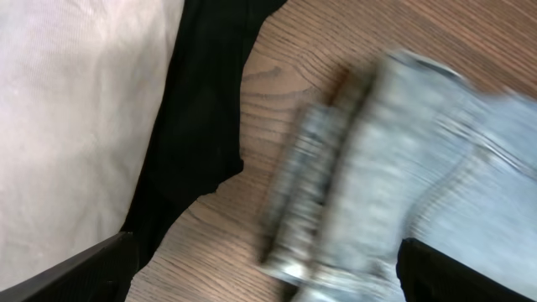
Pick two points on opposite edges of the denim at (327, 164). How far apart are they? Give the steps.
Real size ~ 18.0 cm
Endpoints: (281, 278), (364, 76)
Apparent size = sqrt((364 - 281)**2 + (278 - 76)**2) = 218 px
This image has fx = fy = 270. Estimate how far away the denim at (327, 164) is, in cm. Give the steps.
Depth = focal length * real size / apparent size = 270 * 18.0 / 218 = 22.3 cm
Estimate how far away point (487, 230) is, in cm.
23.8
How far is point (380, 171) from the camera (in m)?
0.224
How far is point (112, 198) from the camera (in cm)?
17.3
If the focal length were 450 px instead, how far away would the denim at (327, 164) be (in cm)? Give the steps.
Depth = focal length * real size / apparent size = 450 * 18.0 / 218 = 37.2 cm
